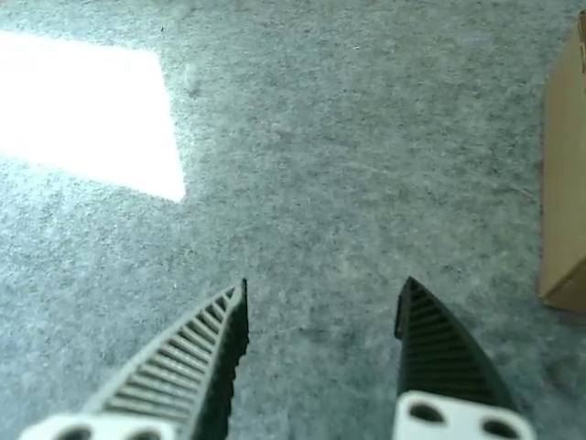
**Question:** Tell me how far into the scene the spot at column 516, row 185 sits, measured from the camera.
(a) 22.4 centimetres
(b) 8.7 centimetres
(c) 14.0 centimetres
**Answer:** (a) 22.4 centimetres

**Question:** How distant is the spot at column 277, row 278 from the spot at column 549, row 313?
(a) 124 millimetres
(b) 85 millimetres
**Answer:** (a) 124 millimetres

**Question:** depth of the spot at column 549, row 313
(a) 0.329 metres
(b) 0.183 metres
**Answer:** (b) 0.183 metres

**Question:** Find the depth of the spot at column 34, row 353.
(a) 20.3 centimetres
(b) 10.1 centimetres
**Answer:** (a) 20.3 centimetres

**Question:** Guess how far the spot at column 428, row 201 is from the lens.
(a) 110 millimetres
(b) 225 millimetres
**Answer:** (b) 225 millimetres

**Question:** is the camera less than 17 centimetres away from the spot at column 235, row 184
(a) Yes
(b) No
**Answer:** (b) No

